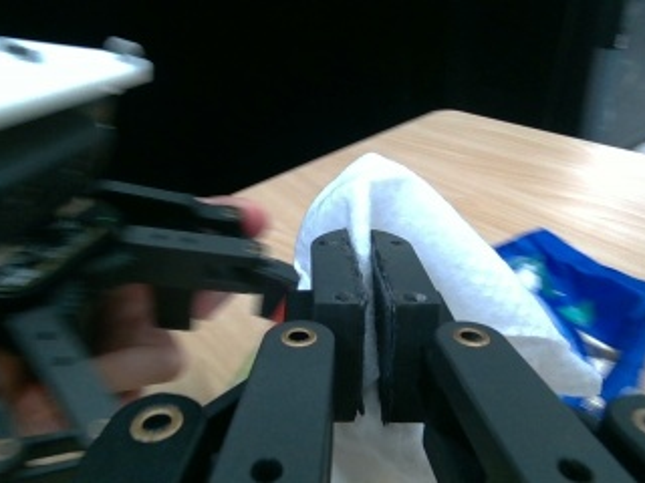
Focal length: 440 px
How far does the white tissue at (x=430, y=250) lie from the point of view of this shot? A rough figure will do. About 11cm
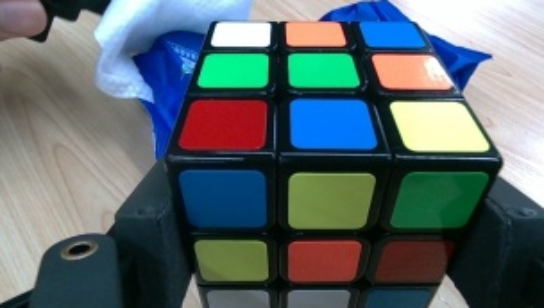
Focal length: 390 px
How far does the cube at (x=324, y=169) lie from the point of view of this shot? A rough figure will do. About 7cm
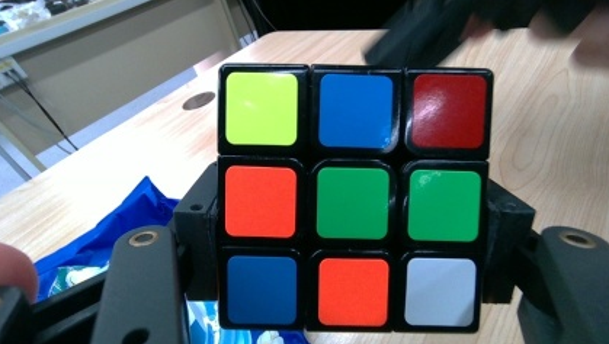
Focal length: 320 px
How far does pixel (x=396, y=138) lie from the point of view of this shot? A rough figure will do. About 7cm
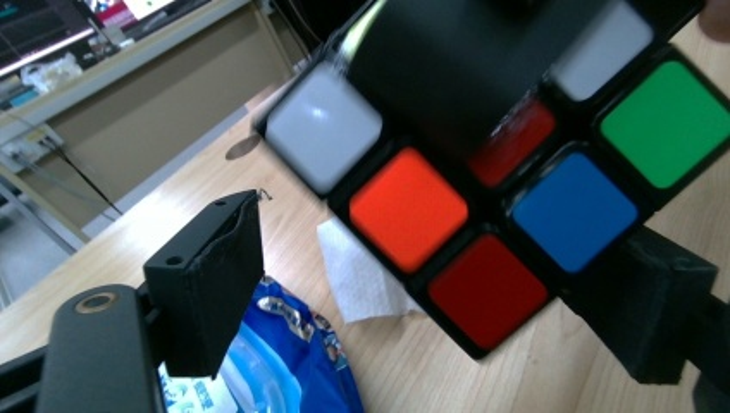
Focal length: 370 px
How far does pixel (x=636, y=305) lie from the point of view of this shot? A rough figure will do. About 7cm
